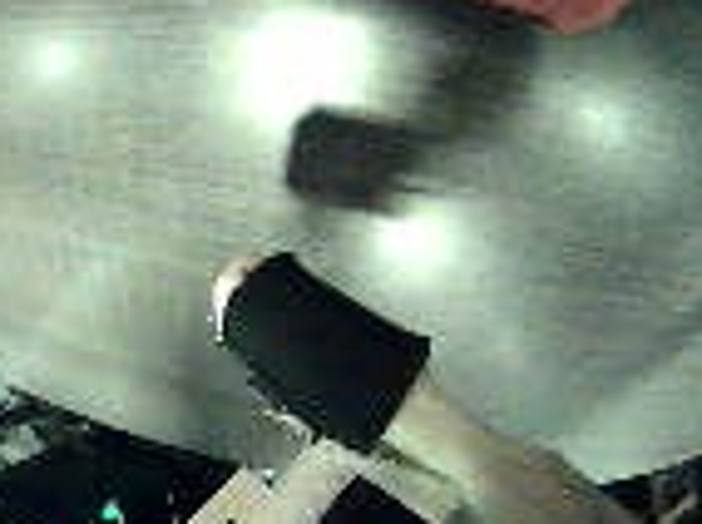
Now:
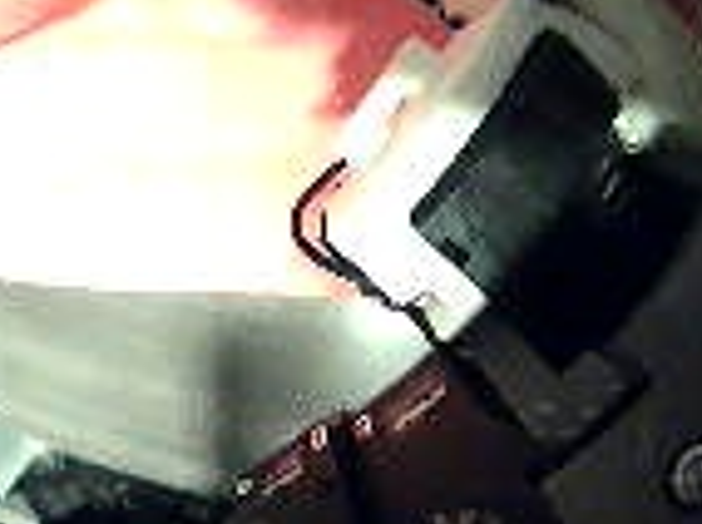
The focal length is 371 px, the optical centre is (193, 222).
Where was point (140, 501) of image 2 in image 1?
[101, 445]
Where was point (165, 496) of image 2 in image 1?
[128, 440]
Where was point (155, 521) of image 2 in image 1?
[123, 469]
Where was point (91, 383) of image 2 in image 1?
out of view
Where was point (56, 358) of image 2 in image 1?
out of view
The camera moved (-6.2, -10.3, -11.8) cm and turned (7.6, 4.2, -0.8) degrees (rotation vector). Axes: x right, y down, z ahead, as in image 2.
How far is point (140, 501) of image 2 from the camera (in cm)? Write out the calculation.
Match in image 1: (101, 445)
Lens distortion: too large to triangulate
Depth ≈ 47.6 cm
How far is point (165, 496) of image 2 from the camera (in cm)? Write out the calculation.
Match in image 1: (128, 440)
Lens distortion: too large to triangulate
Depth ≈ 47.5 cm
